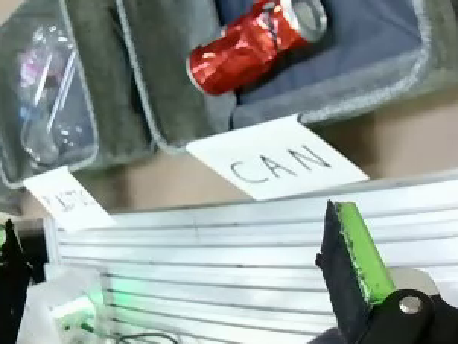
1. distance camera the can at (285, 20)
It's roughly 421mm from the lens.
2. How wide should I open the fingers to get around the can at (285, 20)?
Just about 48mm.
